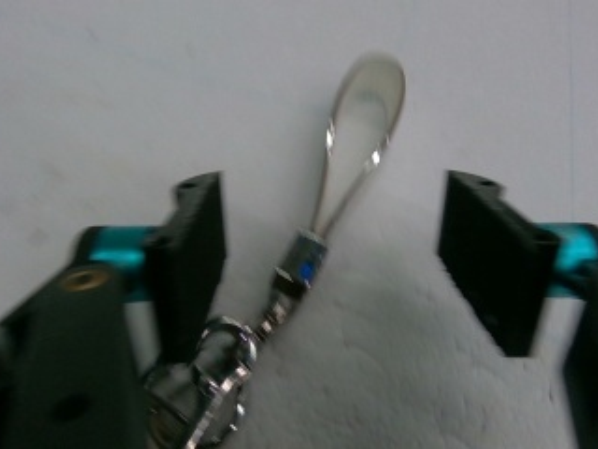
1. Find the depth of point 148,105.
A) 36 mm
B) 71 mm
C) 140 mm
C
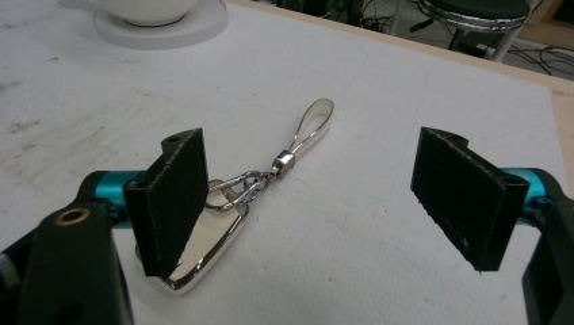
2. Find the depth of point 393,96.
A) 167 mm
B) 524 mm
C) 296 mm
C
